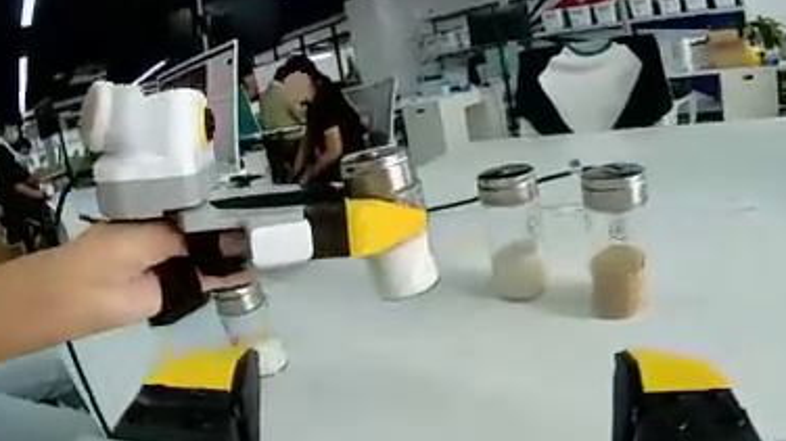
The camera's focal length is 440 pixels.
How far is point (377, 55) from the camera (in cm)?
577.6
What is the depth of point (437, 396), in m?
0.284
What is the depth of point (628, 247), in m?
0.319
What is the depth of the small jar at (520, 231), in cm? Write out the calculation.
Real span ≈ 5.0 cm
Edges: (487, 237), (541, 228)
Span in the image = √((541 − 487)² + (237 − 228)²) = 55 px
Depth = focal length × real span ÷ span in the image = 440 × 5.0 ÷ 55 = 40.0 cm
